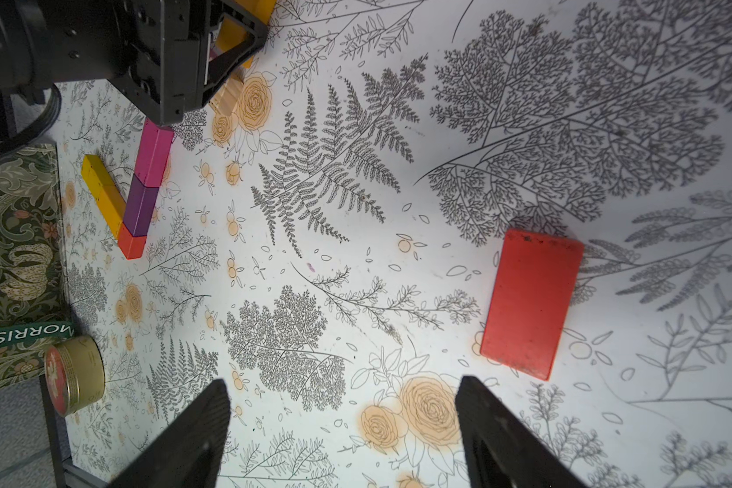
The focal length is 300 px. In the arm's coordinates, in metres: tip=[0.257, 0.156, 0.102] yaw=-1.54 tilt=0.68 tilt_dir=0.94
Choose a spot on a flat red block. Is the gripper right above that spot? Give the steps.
Flat red block: pixel (532, 302)
Going straight down, the gripper lands at: (428, 309)
Error right in the image ~ 0.051 m
Error up in the image ~ 0.016 m
Image right, in the arm's axes = (cos(yaw), sin(yaw)) = (cos(-1.54), sin(-1.54)) = (0.031, -1.000)
Image up, in the arm's axes = (-sin(yaw), cos(yaw)) = (1.000, 0.031)
Move = error right * image right + error up * image up = 0.051 * (0.031, -1.000) + 0.016 * (1.000, 0.031) = (0.018, -0.051) m
Goal = tip + move = (0.257, 0.156) + (0.018, -0.051) = (0.275, 0.105) m
Distance to move = sqrt(0.018**2 + (-0.051)**2) = 0.054 m
Lined up (within 0.02 m)? 0.054 >= 0.02, so no
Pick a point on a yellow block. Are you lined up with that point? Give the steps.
Yellow block: pixel (103, 195)
Going straight down, the gripper lands at: (428, 309)
Error right in the image ~ -0.388 m
Error up in the image ~ 0.065 m
Image right, in the arm's axes = (cos(yaw), sin(yaw)) = (cos(-1.54), sin(-1.54)) = (0.031, -1.000)
Image up, in the arm's axes = (-sin(yaw), cos(yaw)) = (1.000, 0.031)
Move = error right * image right + error up * image up = -0.388 * (0.031, -1.000) + 0.065 * (1.000, 0.031) = (0.053, 0.390) m
Goal = tip + move = (0.257, 0.156) + (0.053, 0.390) = (0.310, 0.546) m
Distance to move = sqrt(0.053**2 + 0.390**2) = 0.394 m
Lined up (within 0.02 m)? 0.394 >= 0.02, so no
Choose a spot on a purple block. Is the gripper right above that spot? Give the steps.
Purple block: pixel (141, 209)
Going straight down, the gripper lands at: (428, 309)
Error right in the image ~ -0.302 m
Error up in the image ~ 0.050 m
Image right, in the arm's axes = (cos(yaw), sin(yaw)) = (cos(-1.54), sin(-1.54)) = (0.031, -1.000)
Image up, in the arm's axes = (-sin(yaw), cos(yaw)) = (1.000, 0.031)
Move = error right * image right + error up * image up = -0.302 * (0.031, -1.000) + 0.050 * (1.000, 0.031) = (0.041, 0.304) m
Goal = tip + move = (0.257, 0.156) + (0.041, 0.304) = (0.298, 0.460) m
Distance to move = sqrt(0.041**2 + 0.304**2) = 0.307 m
Lined up (within 0.02 m)? 0.307 >= 0.02, so no
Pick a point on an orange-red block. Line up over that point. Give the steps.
Orange-red block: pixel (132, 244)
Going straight down, the gripper lands at: (428, 309)
Error right in the image ~ -0.326 m
Error up in the image ~ 0.014 m
Image right, in the arm's axes = (cos(yaw), sin(yaw)) = (cos(-1.54), sin(-1.54)) = (0.031, -1.000)
Image up, in the arm's axes = (-sin(yaw), cos(yaw)) = (1.000, 0.031)
Move = error right * image right + error up * image up = -0.326 * (0.031, -1.000) + 0.014 * (1.000, 0.031) = (0.004, 0.326) m
Goal = tip + move = (0.257, 0.156) + (0.004, 0.326) = (0.261, 0.482) m
Distance to move = sqrt(0.004**2 + 0.326**2) = 0.326 m
Lined up to begin with (within 0.02 m)? 0.326 >= 0.02, so no
